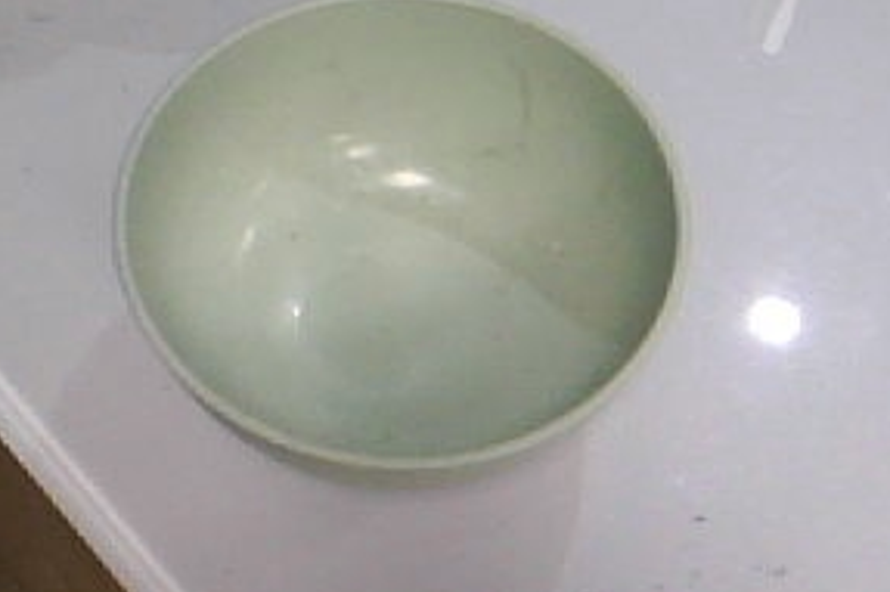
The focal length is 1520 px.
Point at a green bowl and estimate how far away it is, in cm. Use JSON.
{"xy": [398, 234], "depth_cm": 40.1}
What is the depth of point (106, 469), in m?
0.382
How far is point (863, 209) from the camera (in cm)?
43.5
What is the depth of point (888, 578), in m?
0.382
